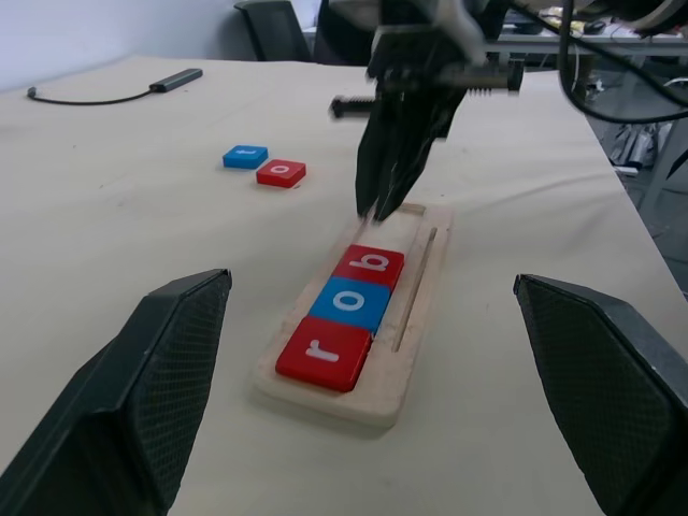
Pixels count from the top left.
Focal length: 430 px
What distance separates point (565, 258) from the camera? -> 24.3 centimetres
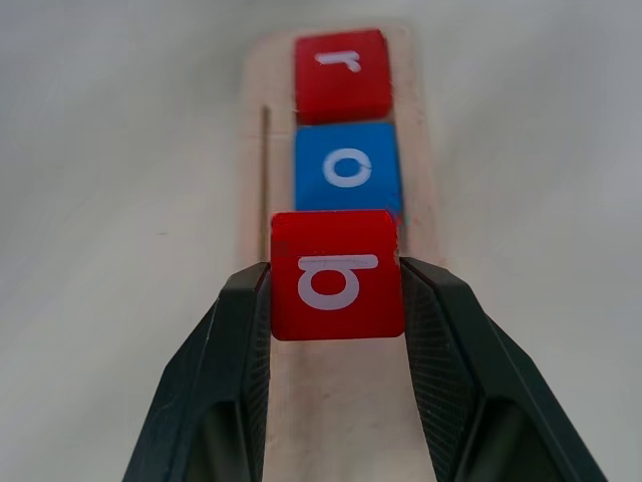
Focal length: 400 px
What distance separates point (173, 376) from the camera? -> 6.2 centimetres
